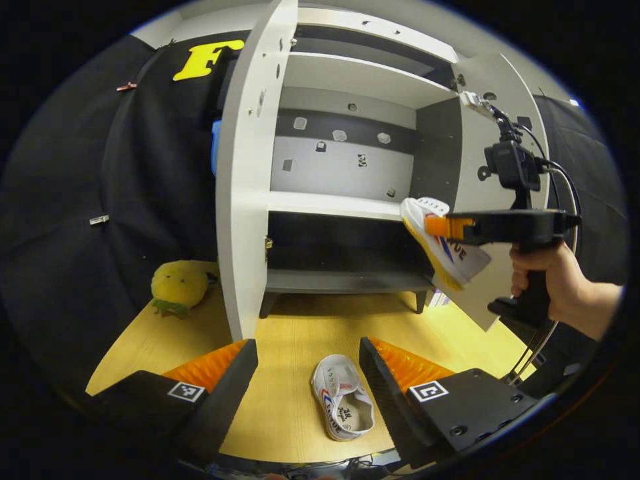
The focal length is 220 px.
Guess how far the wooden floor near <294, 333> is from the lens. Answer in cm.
about 45.0 cm
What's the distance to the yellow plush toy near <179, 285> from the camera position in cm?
about 42.9 cm
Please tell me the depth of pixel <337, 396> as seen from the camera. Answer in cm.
about 25.3 cm
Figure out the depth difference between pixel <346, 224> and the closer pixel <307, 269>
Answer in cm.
about 17.1 cm
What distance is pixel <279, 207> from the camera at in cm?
about 43.3 cm
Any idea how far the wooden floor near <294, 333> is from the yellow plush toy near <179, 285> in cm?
about 31.2 cm
